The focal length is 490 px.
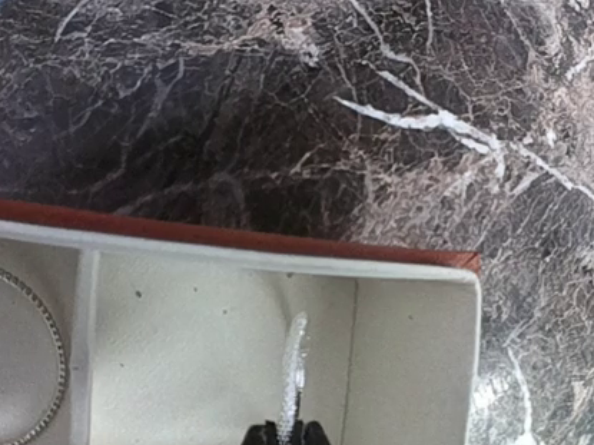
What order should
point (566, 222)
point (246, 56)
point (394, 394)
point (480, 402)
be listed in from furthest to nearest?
point (566, 222)
point (480, 402)
point (246, 56)
point (394, 394)

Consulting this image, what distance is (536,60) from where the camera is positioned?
0.212 meters

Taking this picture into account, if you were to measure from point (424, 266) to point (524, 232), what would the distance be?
4.67 inches

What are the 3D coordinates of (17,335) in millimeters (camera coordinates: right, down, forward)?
(-76, 32, 118)

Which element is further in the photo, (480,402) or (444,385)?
(480,402)

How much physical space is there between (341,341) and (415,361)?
0.036 metres

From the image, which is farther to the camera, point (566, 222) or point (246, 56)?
point (566, 222)

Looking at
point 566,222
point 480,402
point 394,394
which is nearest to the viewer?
point 394,394

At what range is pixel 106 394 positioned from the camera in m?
0.127

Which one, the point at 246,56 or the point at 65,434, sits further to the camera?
the point at 246,56

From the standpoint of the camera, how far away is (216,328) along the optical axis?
14.0cm

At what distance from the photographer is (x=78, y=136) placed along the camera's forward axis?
0.135 metres

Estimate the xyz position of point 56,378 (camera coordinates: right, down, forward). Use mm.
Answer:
(-66, 45, 121)

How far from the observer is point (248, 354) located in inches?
5.63

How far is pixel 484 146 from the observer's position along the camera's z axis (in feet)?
0.631

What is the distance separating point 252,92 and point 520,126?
0.123 metres

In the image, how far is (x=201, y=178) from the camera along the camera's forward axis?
14.8 centimetres

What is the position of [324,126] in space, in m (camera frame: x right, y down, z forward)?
(0.009, -0.033, 0.165)

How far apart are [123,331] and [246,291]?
38 millimetres

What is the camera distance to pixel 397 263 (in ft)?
0.326

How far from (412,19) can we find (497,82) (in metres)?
0.049

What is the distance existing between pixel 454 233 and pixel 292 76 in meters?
0.084

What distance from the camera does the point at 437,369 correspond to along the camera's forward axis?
0.113 metres
